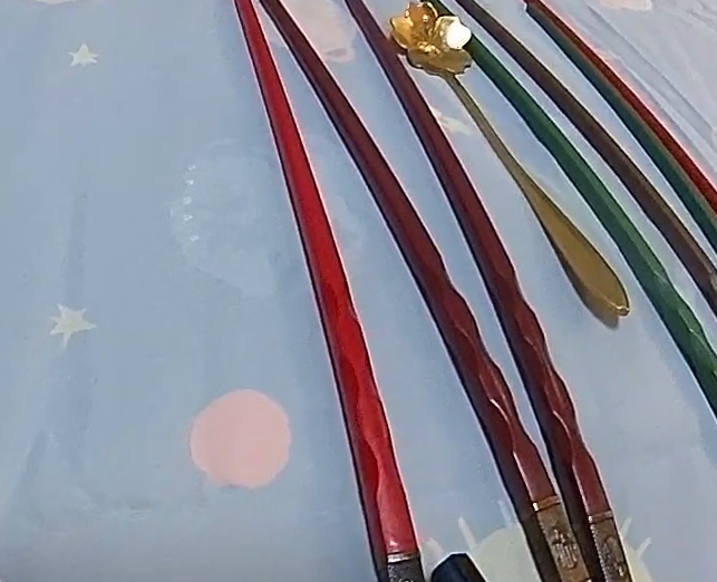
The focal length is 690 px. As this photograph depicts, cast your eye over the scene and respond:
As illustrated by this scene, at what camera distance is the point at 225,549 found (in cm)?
11.4

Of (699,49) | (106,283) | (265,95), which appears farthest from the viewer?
(699,49)

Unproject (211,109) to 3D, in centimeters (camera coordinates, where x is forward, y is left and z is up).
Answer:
(17.9, 3.8, 5.0)

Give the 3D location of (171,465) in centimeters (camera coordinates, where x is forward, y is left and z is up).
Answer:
(12.1, 3.4, -3.2)

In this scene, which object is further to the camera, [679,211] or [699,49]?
[699,49]

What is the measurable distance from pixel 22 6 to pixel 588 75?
194mm

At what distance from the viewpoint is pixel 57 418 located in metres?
0.121

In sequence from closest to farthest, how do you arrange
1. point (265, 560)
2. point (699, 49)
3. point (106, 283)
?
1. point (265, 560)
2. point (106, 283)
3. point (699, 49)

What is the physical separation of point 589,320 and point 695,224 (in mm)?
65

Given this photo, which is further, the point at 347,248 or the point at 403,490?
the point at 347,248

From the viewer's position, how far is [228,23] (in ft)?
0.670

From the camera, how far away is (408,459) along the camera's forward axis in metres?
0.131

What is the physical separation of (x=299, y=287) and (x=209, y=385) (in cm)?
3.1

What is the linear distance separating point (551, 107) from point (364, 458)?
13.8 cm

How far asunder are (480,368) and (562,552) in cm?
4.2

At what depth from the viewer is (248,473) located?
0.123 meters

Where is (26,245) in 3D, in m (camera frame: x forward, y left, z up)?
(0.143, 0.075, 0.012)

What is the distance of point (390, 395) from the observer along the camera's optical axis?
0.139 metres

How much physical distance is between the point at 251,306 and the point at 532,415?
6.5 centimetres

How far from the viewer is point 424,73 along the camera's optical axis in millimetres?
206

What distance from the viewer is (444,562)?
0.112m

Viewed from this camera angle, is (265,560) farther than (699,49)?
No

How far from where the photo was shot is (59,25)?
0.634 ft
